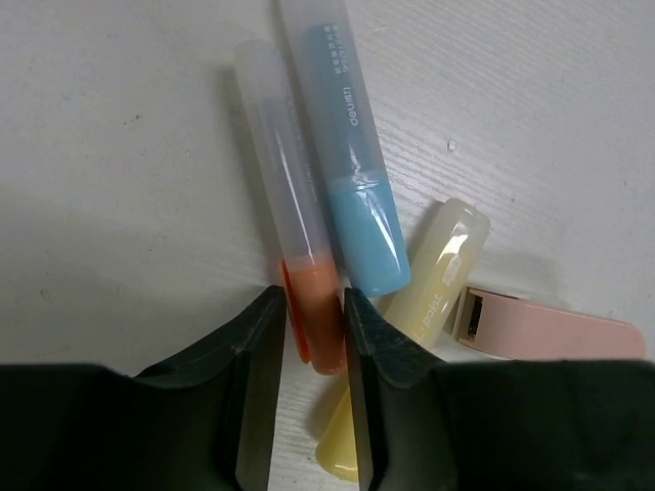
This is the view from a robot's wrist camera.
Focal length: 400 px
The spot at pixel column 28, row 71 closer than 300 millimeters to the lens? Yes.
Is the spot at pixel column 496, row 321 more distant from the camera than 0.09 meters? Yes.
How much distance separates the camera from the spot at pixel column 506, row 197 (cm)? Approx. 17.6 centimeters.
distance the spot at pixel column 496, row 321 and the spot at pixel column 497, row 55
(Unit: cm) Approx. 11.3 centimeters.
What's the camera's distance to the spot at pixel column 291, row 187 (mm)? Approx. 138 millimeters.
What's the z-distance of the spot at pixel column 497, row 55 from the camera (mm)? Approx. 171 millimeters.
